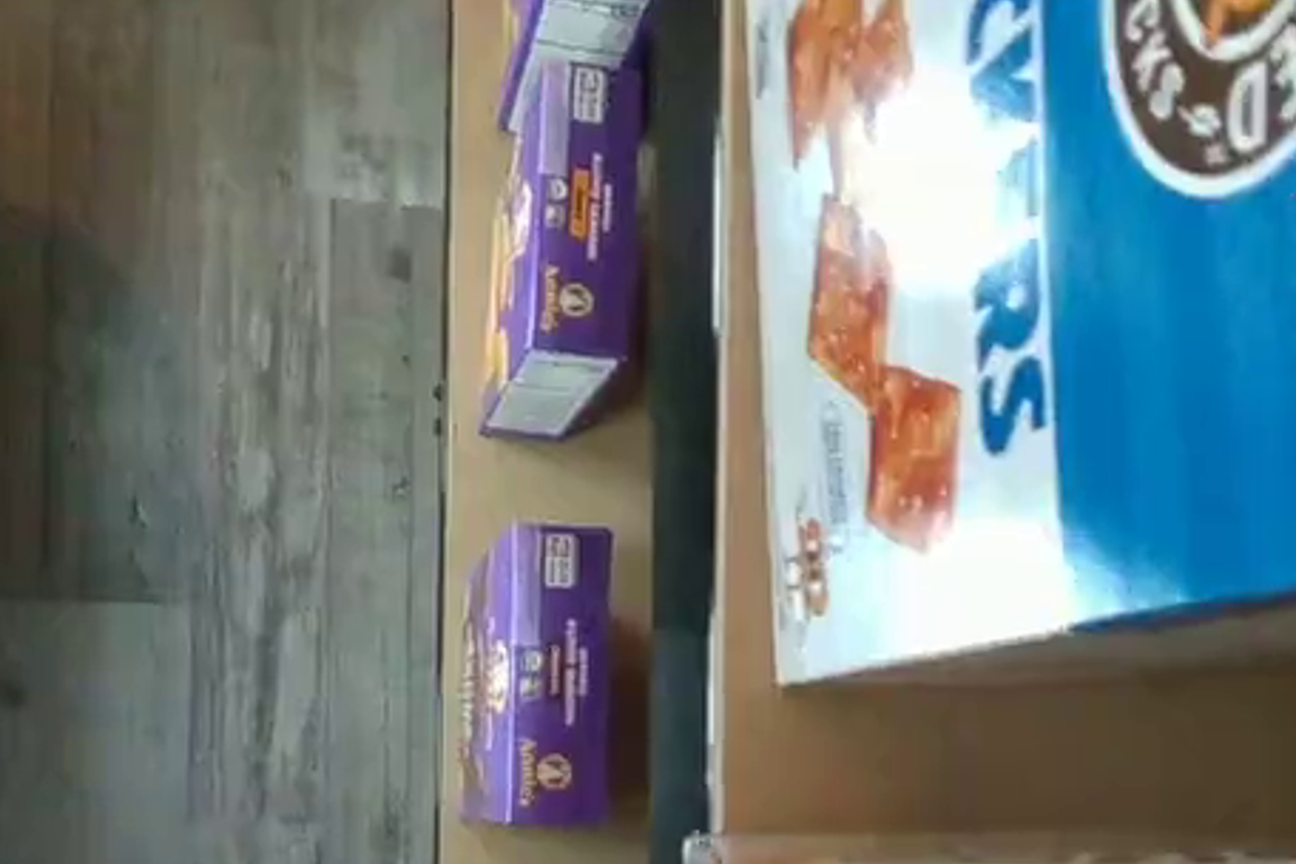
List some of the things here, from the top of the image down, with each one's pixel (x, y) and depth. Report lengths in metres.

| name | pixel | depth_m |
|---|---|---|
| purple box | [567, 225] | 0.802 |
| purple box | [535, 669] | 0.781 |

